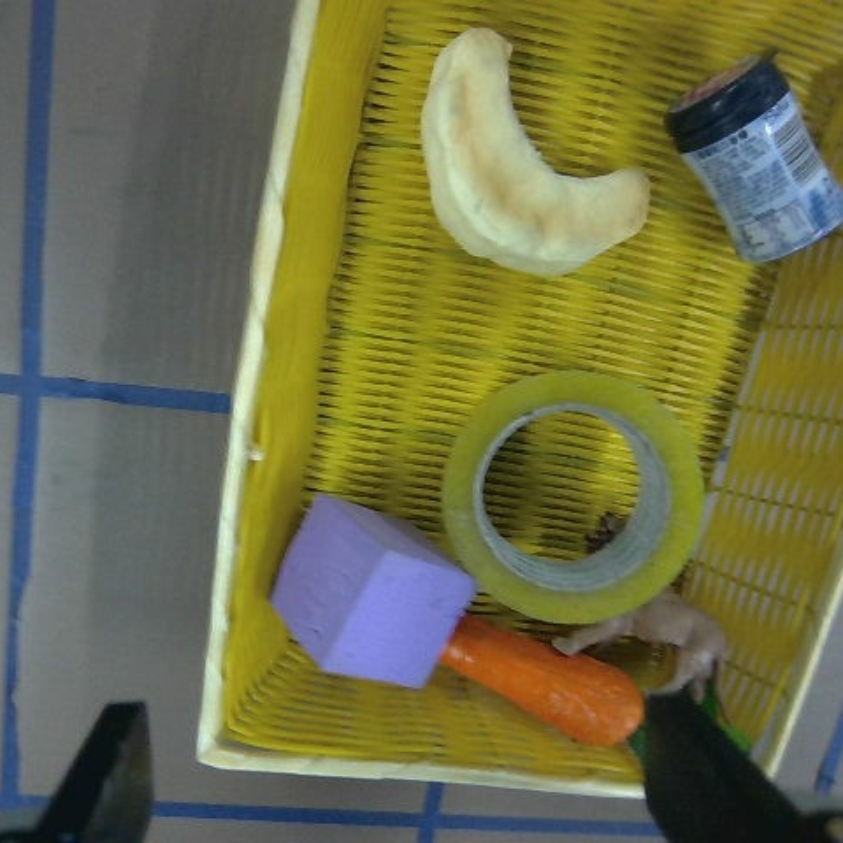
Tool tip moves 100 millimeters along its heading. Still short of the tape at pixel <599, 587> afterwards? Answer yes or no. Yes.
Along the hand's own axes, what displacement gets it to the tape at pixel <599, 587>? It's 104 millimeters to the right, 34 millimeters down and 196 millimeters forward in the gripper's frame.
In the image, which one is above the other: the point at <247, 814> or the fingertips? In the image, the fingertips are above the point at <247, 814>.
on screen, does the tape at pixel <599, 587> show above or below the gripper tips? The tape at pixel <599, 587> appears above the gripper tips in the camera image.
